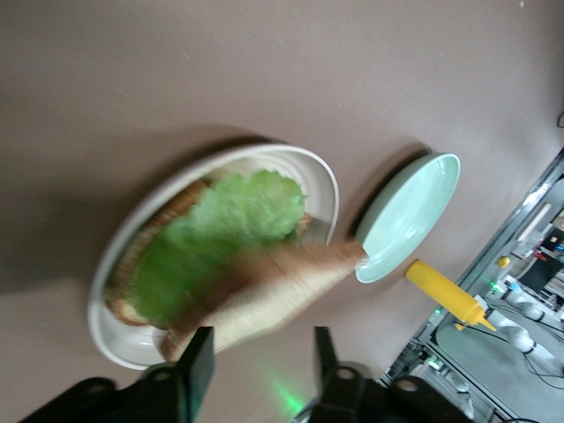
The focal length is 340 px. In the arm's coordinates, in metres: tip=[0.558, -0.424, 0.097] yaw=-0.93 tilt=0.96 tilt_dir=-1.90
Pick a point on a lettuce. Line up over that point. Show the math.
Lettuce: at (220, 229)
Going straight down, the gripper lands at: (230, 303)
Error right in the picture ≈ 0.016 m, ignoring height (the point only appears left of the landing spot because of the viewpoint)
Error up in the picture ≈ 0.020 m
Picture right, in the arm's axes = (cos(yaw), sin(yaw)) = (cos(-0.93), sin(-0.93)) = (0.598, -0.802)
Picture up, in the arm's axes = (-sin(yaw), cos(yaw)) = (0.802, 0.598)
Move = error right × picture right + error up × picture up = 0.016 × (0.598, -0.802) + 0.020 × (0.802, 0.598) = (0.026, -0.001) m
Goal = tip + move = (0.558, -0.424) + (0.026, -0.001) = (0.584, -0.425) m
Length of the move = √(0.026² + (-0.001)²) = 0.026 m
Lined up to begin with (within 0.02 m)? 0.026 ≥ 0.02, so no
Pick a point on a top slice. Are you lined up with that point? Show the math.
Top slice: at (282, 291)
Going straight down, the gripper lands at: (230, 303)
Error right in the picture ≈ 0.026 m
Error up in the picture ≈ -0.003 m
Picture right, in the arm's axes = (cos(yaw), sin(yaw)) = (cos(-0.93), sin(-0.93)) = (0.598, -0.802)
Picture up, in the arm's axes = (-sin(yaw), cos(yaw)) = (0.802, 0.598)
Move = error right × picture right + error up × picture up = 0.026 × (0.598, -0.802) + (-0.003) × (0.802, 0.598) = (0.013, -0.023) m
Goal = tip + move = (0.558, -0.424) + (0.013, -0.023) = (0.571, -0.447) m
Length of the move = √(0.013² + (-0.023)²) = 0.026 m
Lined up (within 0.02 m)? 0.026 ≥ 0.02, so no
